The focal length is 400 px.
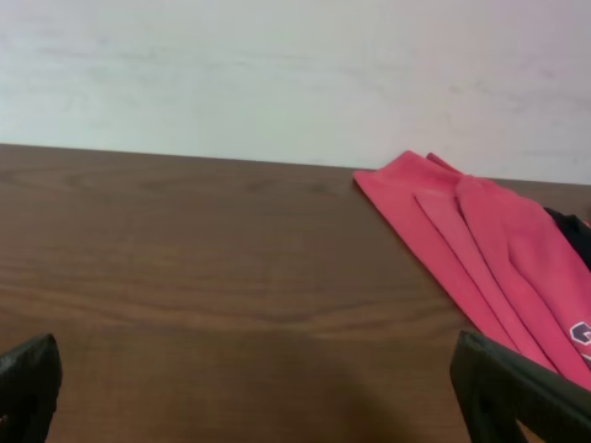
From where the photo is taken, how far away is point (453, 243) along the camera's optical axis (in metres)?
0.441

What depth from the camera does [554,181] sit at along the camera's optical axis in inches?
25.28

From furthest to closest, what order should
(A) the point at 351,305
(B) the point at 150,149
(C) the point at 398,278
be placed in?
(B) the point at 150,149, (C) the point at 398,278, (A) the point at 351,305

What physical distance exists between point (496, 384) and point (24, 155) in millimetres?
635

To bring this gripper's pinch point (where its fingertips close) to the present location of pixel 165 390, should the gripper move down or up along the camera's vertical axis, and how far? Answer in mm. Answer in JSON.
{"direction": "down", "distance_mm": 80}

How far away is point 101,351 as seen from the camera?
0.280m

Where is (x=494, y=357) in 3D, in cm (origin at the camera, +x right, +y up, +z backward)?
(4.0, -2.7, -8.5)

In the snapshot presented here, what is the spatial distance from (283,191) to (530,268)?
0.925ft

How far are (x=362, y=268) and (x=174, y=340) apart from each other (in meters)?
0.198

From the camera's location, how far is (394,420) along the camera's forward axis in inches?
10.69

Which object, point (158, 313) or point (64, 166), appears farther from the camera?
point (64, 166)

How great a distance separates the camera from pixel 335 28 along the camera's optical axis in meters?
0.513

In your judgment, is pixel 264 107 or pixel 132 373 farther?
pixel 264 107

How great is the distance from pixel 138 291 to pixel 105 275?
0.130 ft

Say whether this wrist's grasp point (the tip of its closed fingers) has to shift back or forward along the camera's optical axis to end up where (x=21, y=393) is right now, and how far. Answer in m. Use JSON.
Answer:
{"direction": "back", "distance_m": 0.020}

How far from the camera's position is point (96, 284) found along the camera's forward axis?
33.7cm

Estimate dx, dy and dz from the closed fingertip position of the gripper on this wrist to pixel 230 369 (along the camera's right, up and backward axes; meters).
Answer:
(-0.036, -0.072, -0.190)

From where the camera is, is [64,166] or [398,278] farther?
[64,166]

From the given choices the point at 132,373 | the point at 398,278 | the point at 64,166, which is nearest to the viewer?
the point at 132,373

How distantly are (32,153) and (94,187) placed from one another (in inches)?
6.02

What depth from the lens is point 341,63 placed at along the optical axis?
1.759ft

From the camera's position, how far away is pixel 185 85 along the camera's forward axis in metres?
0.537

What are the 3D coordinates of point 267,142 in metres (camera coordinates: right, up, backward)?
(-0.042, 0.117, -0.586)

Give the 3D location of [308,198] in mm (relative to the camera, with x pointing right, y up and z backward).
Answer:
(15, 29, -520)

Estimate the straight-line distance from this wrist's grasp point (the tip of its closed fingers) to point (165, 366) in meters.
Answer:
0.214

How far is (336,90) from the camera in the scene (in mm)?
554

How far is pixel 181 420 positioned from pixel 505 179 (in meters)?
0.581
